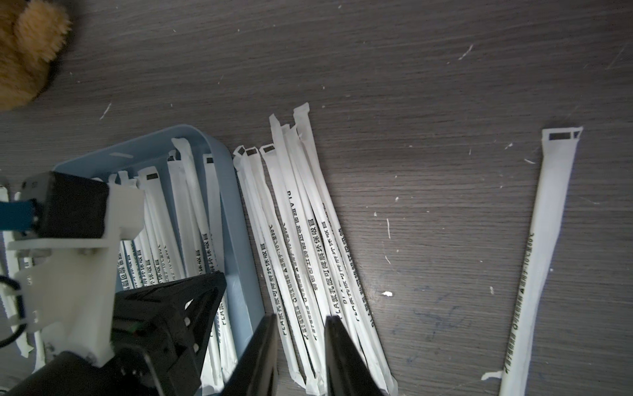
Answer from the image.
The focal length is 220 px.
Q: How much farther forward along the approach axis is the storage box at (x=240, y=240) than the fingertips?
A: 0.102 m
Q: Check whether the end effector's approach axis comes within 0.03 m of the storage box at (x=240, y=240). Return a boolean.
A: False
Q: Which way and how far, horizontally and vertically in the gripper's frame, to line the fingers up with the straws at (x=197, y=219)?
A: Left: 0.115 m, down: 0.032 m
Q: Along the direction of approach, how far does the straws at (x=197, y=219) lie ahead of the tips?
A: 0.132 m
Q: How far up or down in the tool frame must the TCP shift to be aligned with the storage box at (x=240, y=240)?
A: Down: 0.034 m
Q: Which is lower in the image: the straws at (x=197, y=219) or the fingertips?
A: The fingertips
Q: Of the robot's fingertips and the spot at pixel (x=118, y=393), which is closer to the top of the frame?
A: The robot's fingertips
